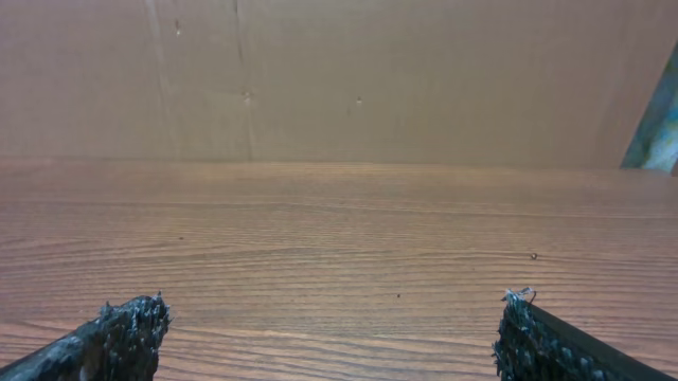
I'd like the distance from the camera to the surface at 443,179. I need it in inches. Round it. About 22 inches.
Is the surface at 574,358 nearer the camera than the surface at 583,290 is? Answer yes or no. Yes.
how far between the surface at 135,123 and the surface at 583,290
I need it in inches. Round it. About 28 inches.
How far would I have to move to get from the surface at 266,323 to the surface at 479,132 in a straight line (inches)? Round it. About 19 inches.
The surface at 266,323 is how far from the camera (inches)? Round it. About 12 inches.
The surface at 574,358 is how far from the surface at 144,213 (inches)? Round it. About 20 inches.
